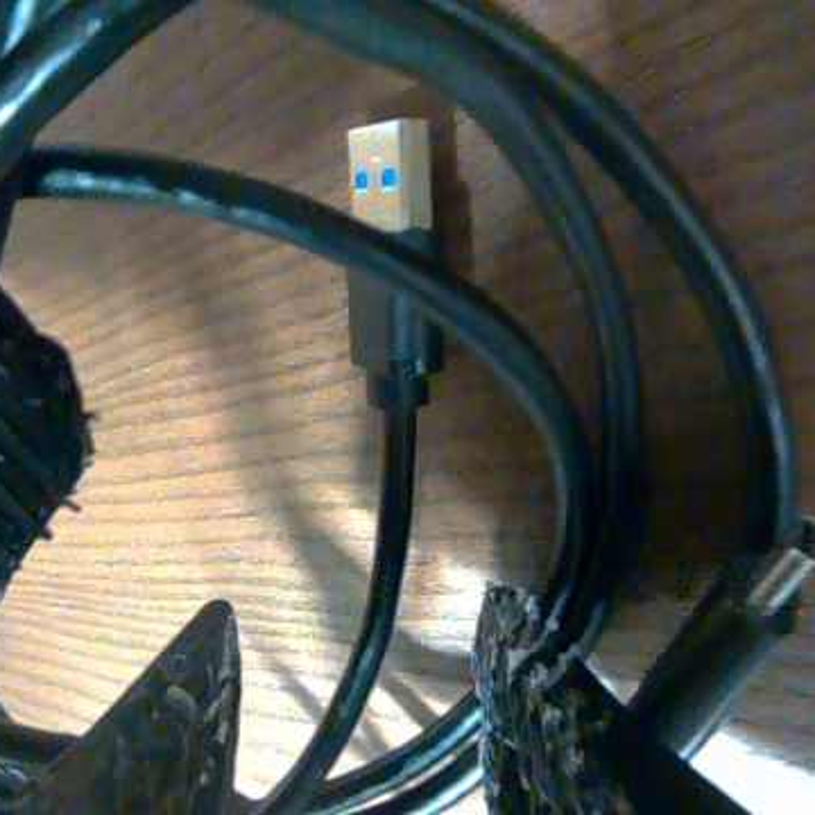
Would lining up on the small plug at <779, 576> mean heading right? yes
